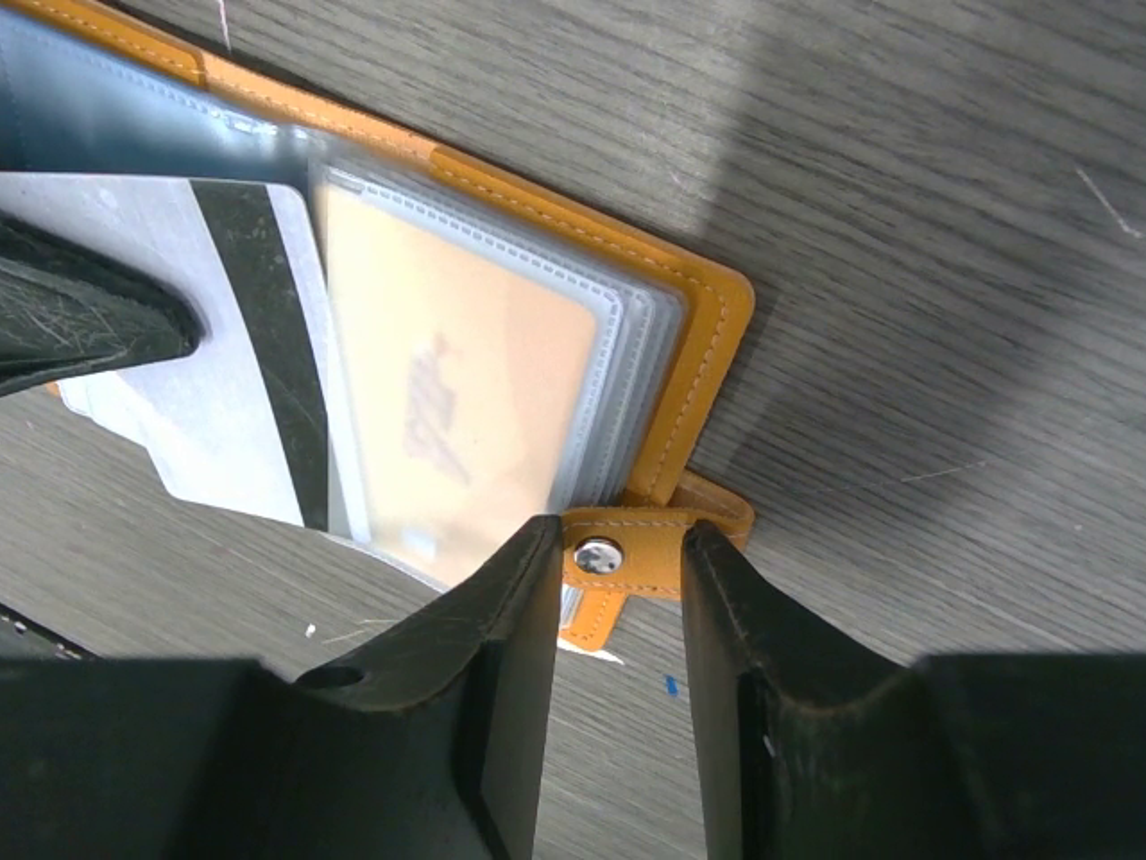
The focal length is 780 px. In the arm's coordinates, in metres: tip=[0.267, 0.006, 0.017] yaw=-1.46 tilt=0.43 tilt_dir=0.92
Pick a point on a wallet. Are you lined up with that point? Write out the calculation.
Wallet: pixel (269, 115)
Where the gripper would land: (616, 533)
Offset right in the image ≈ -0.063 m
Offset up in the image ≈ 0.071 m
Image right, in the arm's axes = (cos(yaw), sin(yaw)) = (cos(-1.46), sin(-1.46)) = (0.111, -0.994)
Image up, in the arm's axes = (-sin(yaw), cos(yaw)) = (0.994, 0.111)
Move = offset right × image right + offset up × image up = -0.063 × (0.111, -0.994) + 0.071 × (0.994, 0.111) = (0.064, 0.071) m
Target = tip + move = (0.267, 0.006) + (0.064, 0.071) = (0.331, 0.077) m
Length of the move = √(0.064² + 0.071²) = 0.096 m
Lined up (within 0.02 m)? 0.096 ≥ 0.02, so no
